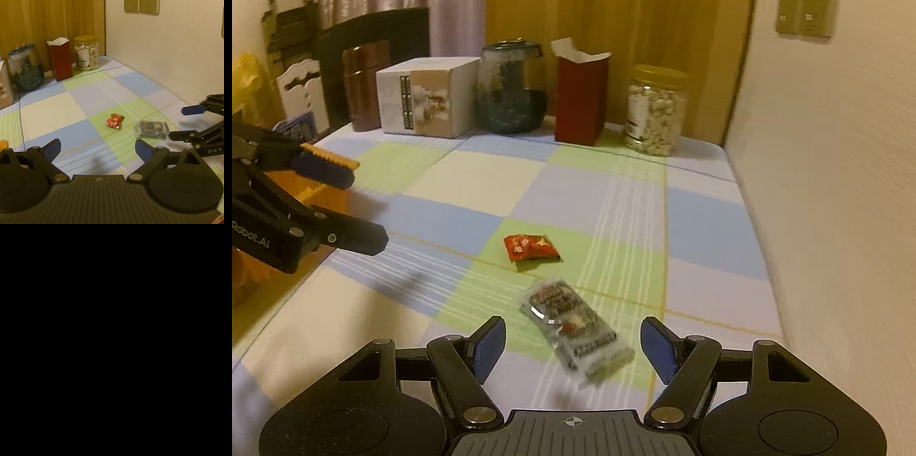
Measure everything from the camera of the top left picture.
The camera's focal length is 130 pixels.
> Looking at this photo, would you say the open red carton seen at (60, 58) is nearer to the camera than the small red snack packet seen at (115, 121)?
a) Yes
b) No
b
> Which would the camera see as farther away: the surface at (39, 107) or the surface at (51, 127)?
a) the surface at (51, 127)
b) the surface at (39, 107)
b
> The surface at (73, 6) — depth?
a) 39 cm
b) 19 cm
a
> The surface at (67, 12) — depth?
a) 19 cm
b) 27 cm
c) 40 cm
c
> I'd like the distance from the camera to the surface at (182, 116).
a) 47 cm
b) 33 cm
b
